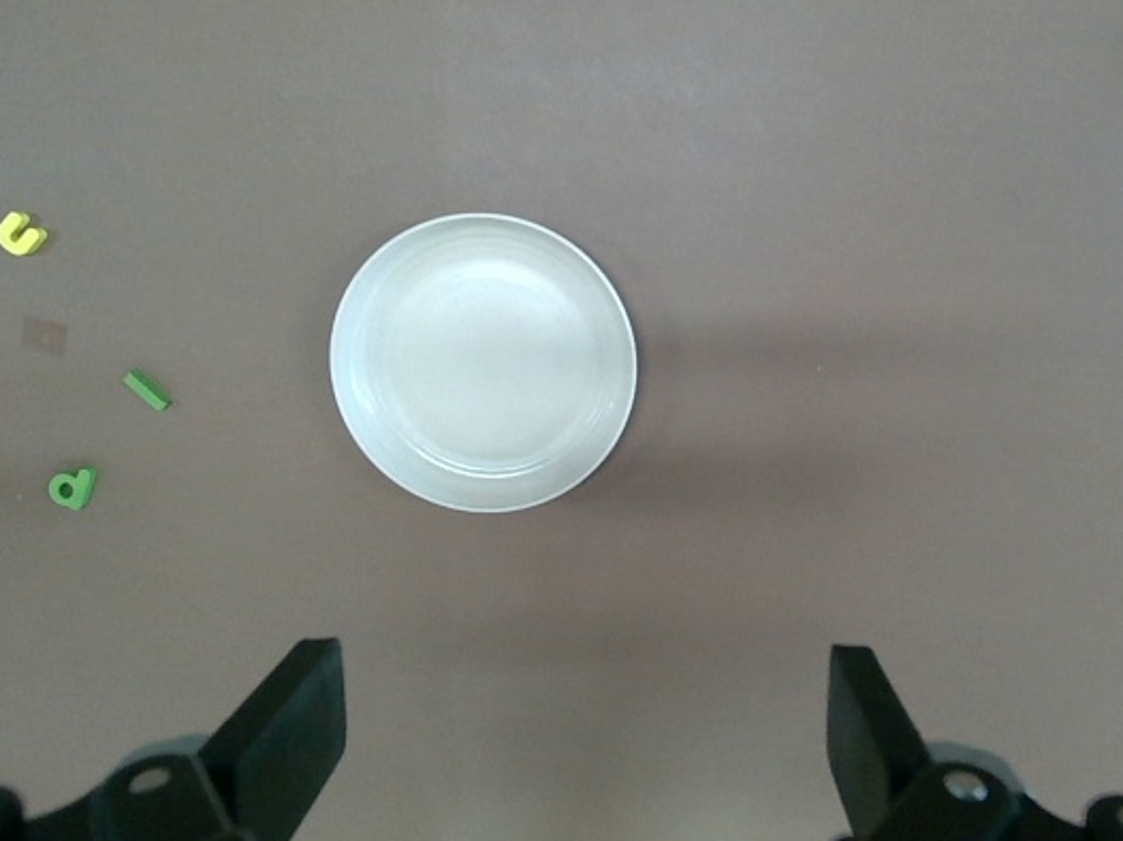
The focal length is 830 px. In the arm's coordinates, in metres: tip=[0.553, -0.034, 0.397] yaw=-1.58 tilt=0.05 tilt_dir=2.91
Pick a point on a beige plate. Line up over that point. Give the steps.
Beige plate: pixel (483, 363)
Spot straight below the gripper: (632, 357)
Offset right in the image ≈ -0.100 m
Offset up in the image ≈ -0.007 m
Image right, in the arm's axes = (cos(yaw), sin(yaw)) = (cos(-1.58), sin(-1.58)) = (-0.009, -1.000)
Image up, in the arm's axes = (-sin(yaw), cos(yaw)) = (1.000, -0.009)
Move = offset right × image right + offset up × image up = -0.100 × (-0.009, -1.000) + (-0.007) × (1.000, -0.009) = (-0.006, 0.100) m
Goal = tip + move = (0.553, -0.034) + (-0.006, 0.100) = (0.547, 0.066) m
Length of the move = √((-0.006)² + 0.100²) = 0.100 m
Lined up already (within 0.02 m)? 0.100 ≥ 0.02, so no
